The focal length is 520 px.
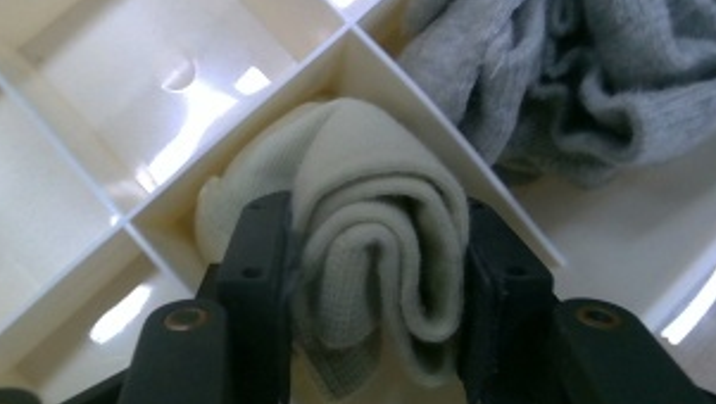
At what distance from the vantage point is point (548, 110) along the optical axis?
112 mm

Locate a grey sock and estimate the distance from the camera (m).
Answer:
(595,48), 0.097 m

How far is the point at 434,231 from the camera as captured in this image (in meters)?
0.07

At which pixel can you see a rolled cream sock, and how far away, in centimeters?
(369, 238), 6.6 centimeters

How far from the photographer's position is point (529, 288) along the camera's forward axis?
0.07m

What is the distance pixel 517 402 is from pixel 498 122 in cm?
5.1

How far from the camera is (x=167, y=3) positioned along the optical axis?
13.8 cm

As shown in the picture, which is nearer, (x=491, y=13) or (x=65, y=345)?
(x=491, y=13)

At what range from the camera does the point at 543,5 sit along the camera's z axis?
95 millimetres

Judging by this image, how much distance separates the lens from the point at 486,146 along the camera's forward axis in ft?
0.34

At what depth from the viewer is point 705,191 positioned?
9.2 cm

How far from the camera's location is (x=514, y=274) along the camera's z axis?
0.07 metres

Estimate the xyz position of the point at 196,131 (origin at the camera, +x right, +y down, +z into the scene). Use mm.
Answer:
(-45, -19, 139)

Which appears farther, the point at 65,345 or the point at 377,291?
the point at 65,345

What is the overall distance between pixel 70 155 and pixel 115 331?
0.202ft

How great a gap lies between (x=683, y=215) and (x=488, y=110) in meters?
0.04

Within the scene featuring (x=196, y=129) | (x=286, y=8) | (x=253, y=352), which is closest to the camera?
(x=253, y=352)

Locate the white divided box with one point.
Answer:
(24, 70)

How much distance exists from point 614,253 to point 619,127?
0.074 feet

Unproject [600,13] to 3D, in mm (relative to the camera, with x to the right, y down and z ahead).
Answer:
(41, -32, 90)
